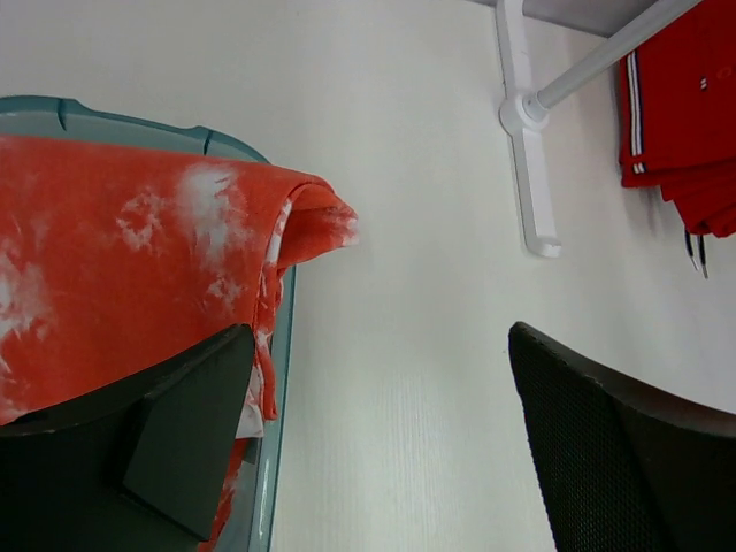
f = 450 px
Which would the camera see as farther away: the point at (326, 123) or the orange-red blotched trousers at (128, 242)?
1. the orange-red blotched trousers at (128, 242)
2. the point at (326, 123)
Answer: 2
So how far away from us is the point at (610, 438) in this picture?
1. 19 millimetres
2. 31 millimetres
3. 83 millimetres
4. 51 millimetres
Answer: 3
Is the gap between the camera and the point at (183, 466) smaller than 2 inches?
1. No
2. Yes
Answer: 1
